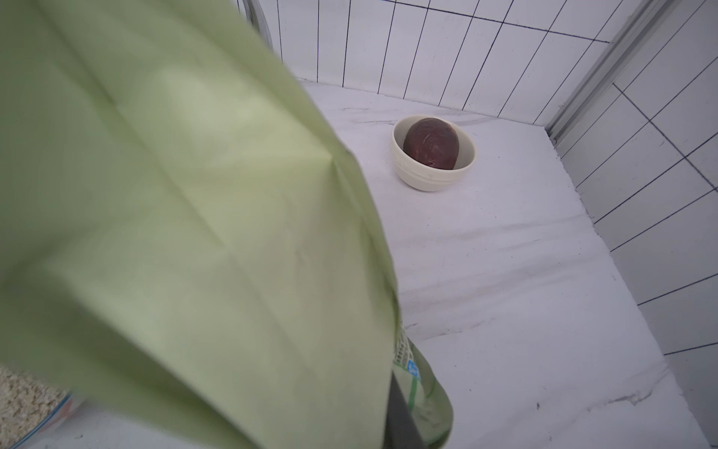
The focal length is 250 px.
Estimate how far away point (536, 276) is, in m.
0.306
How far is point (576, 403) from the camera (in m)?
0.229
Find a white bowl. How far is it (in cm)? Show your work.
Pixel: (427, 178)
Edges: (392, 153), (476, 153)
Size in the image = 476 - 392 = 84 px
True size ≈ 11.5 cm
Distance from the camera = focal length * true size / size in the image = 250 * 11.5 / 84 = 34.2 cm
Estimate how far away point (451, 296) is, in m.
0.278
